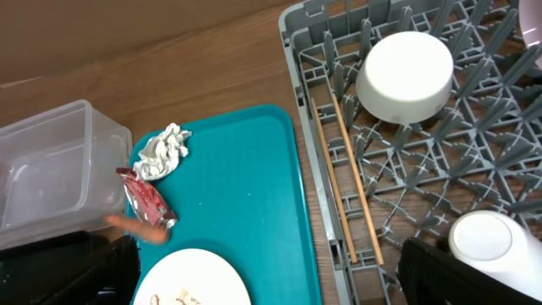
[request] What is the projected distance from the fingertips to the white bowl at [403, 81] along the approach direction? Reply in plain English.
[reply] Only counting the approach direction, the white bowl at [403, 81] is forward of the fingertip plane by 10.2 inches.
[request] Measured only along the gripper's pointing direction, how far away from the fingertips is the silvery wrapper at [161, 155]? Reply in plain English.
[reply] Along the tool axis, the silvery wrapper at [161, 155] sits beyond the tool tip by 13.5 inches.
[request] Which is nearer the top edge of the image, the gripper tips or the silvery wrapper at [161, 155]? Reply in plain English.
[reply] The silvery wrapper at [161, 155] is closer to the top edge than the gripper tips.
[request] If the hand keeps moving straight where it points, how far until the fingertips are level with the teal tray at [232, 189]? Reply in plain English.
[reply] The axial distance from the jaws to the teal tray is 11.9 inches.
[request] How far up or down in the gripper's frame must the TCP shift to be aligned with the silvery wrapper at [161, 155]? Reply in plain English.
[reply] The gripper's vertical error to the silvery wrapper at [161, 155], expressed in its own frame, is 5.0 inches down.
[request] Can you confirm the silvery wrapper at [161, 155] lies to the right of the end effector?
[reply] No
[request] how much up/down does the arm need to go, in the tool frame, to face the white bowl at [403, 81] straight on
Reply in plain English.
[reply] In tool coordinates, the vertical delta from the gripper's pointing axis to the white bowl at [403, 81] is 0.5 inches up.
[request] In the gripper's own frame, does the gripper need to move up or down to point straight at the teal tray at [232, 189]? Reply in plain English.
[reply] For pointing at the teal tray at [232, 189], the required vertical shift in the gripper's frame is down.
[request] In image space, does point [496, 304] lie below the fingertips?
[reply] Yes.
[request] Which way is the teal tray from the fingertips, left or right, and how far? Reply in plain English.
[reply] Centering the tool tip on the teal tray calls for a sideways translation of 2.3 inches to the left.
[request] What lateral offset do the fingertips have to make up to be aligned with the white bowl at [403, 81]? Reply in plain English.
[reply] The lateral move that lines the hand up with the white bowl at [403, 81] is 6.2 inches to the right.
